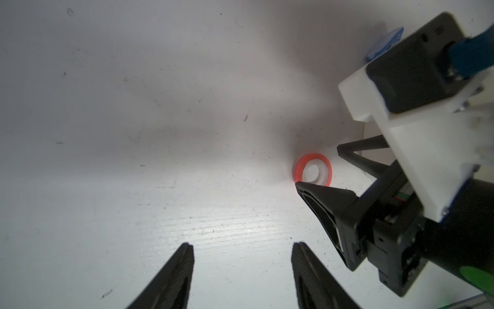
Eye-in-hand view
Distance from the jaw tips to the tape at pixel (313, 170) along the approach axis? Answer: Approx. 12.2 centimetres
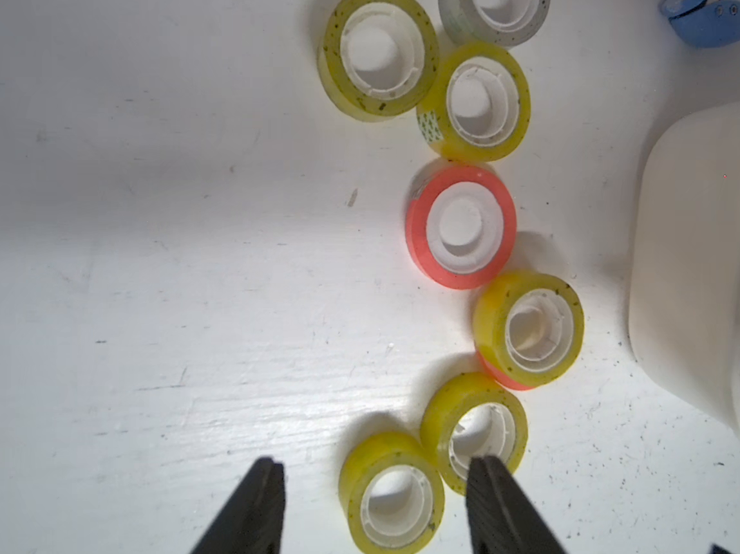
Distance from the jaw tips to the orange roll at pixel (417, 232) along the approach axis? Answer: Approx. 10.9 centimetres
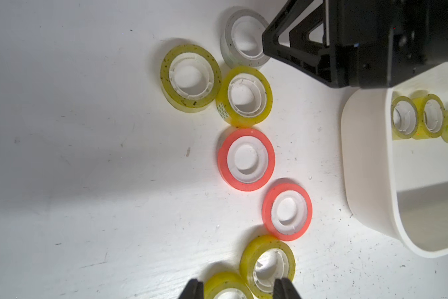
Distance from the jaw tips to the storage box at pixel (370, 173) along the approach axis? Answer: Approx. 10.8 centimetres
